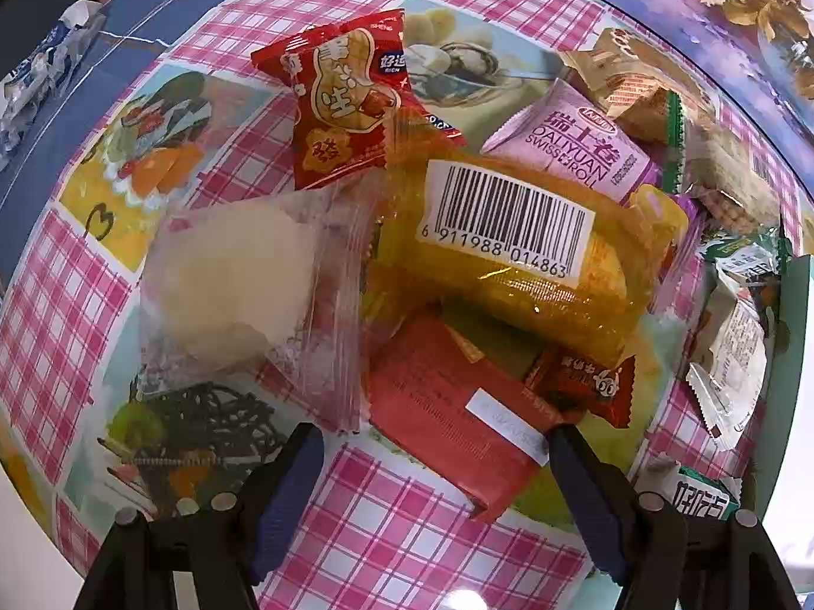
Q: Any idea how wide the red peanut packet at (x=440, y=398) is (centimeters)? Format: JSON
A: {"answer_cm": 4.5}
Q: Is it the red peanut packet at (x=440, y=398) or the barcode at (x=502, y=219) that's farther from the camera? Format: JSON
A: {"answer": "red peanut packet"}
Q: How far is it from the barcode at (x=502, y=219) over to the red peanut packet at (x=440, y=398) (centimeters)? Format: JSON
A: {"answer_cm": 6.7}
